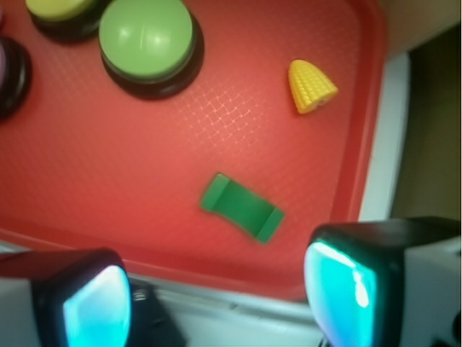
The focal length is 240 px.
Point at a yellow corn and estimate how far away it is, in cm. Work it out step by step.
Pixel: (310, 85)
Edge pixels: (291, 93), (323, 73)
Apparent size = √((323 − 291)² + (93 − 73)²) = 38 px
Real size ≈ 3.0 cm
Distance = focal length × real size / apparent size = 240 × 3.0 / 38 = 18.9 cm
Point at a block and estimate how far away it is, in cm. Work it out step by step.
Pixel: (241, 207)
Edge pixels: (207, 188), (276, 228)
Apparent size = √((276 − 207)² + (228 − 188)²) = 80 px
Real size ≈ 6.4 cm
Distance = focal length × real size / apparent size = 240 × 6.4 / 80 = 19.2 cm
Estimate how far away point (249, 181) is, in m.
0.208
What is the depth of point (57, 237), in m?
0.198
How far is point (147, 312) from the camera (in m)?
0.200
